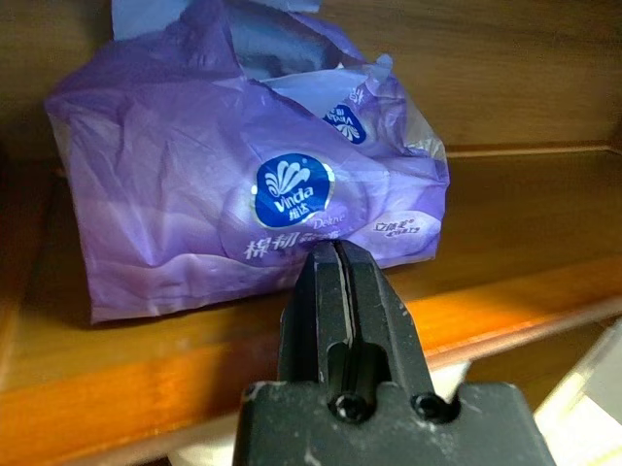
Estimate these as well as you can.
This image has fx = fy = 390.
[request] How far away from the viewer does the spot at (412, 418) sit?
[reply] 60 mm.
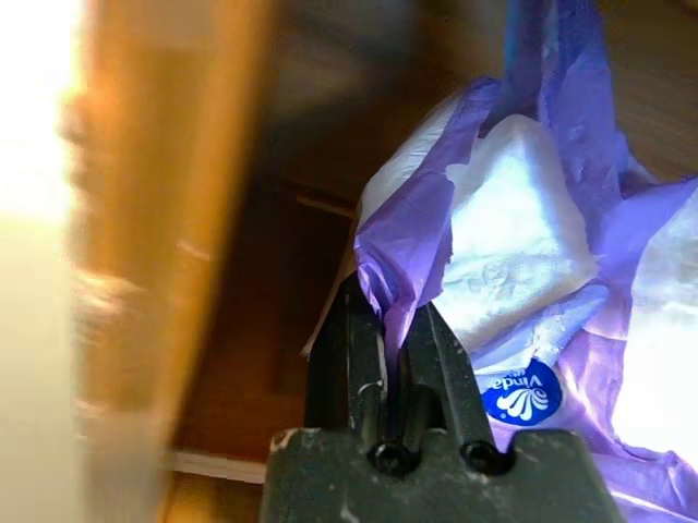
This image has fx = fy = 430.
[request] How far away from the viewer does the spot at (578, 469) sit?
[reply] 57 mm.
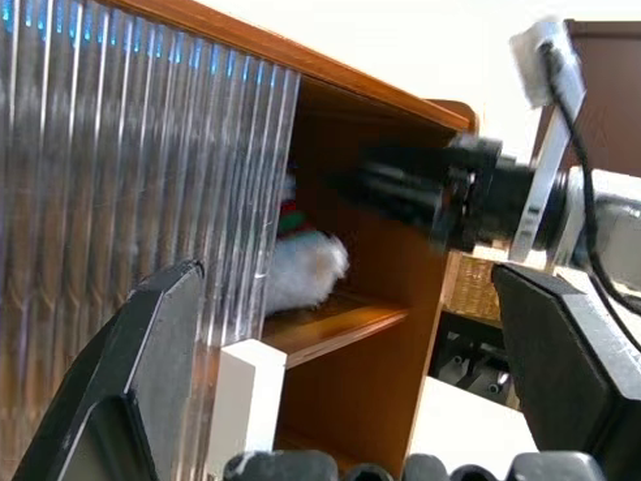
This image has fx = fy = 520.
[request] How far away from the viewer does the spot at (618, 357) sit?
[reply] 77 mm.
